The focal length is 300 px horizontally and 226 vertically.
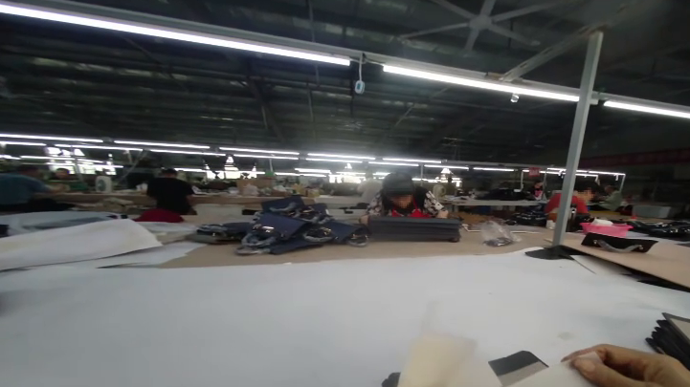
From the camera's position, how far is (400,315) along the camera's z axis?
546mm

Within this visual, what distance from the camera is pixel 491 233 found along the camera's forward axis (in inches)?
51.11

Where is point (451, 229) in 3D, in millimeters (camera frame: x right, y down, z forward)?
(535, 238, 1414)

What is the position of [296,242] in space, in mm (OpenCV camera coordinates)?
(-177, 263, 1224)

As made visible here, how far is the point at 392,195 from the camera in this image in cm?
161.5

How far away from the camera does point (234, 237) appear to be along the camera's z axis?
1.434 metres

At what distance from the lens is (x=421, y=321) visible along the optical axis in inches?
20.25

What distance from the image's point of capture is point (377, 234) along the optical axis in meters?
1.422

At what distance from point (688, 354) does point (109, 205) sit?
6256mm

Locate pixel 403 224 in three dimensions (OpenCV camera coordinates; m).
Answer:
(0.291, 0.208, 1.447)

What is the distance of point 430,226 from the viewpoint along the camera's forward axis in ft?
4.693

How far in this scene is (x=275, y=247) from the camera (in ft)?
3.870

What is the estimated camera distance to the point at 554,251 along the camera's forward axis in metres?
0.965
